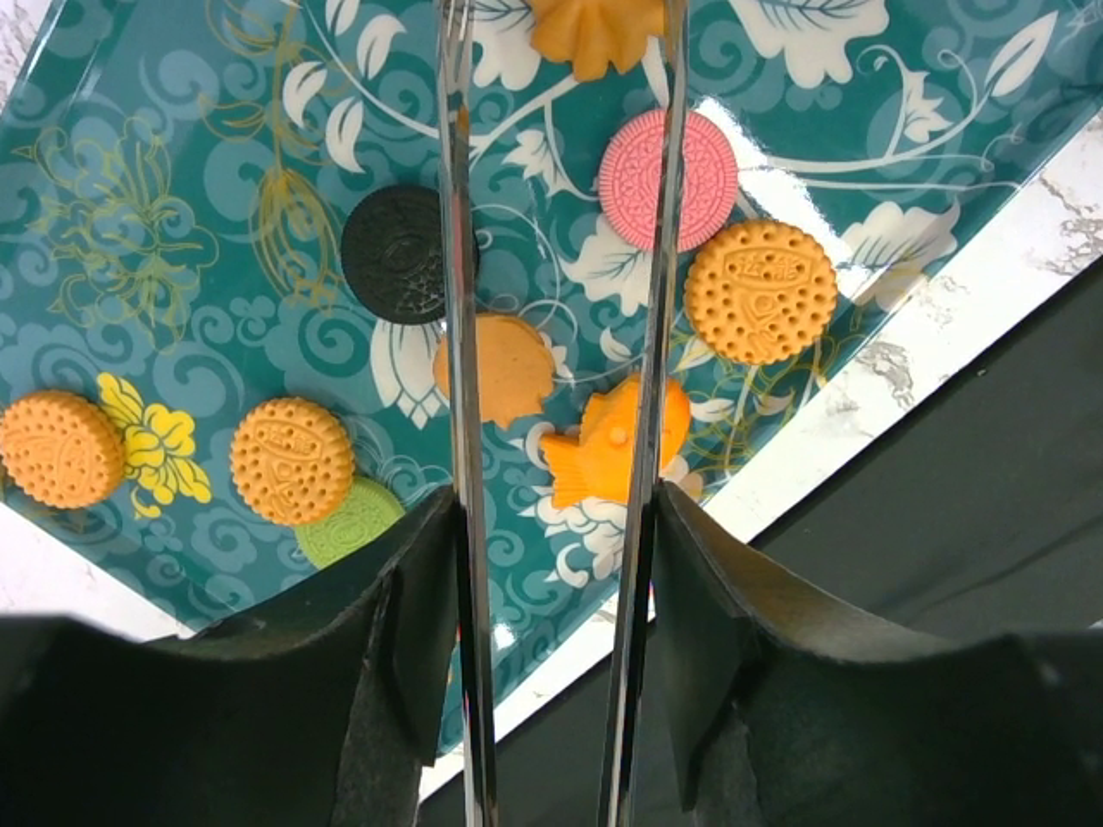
Between the orange cookie at [760, 285] and the black cookie at [392, 254], which has the smaller pixel column number, counting from the image's left edge: the orange cookie at [760, 285] or the black cookie at [392, 254]?
A) the black cookie
B) the orange cookie
A) the black cookie
To push the black cookie at [392, 254] away from the orange cookie at [760, 285], should I put my hand on the right or left side of the black cookie at [392, 254], as seen from the camera?
A) left
B) right
B) right
Would a line sliding down from the top of the photo reach the green cookie at [369, 509] before the black cookie at [392, 254]?
A) no
B) yes
A) no
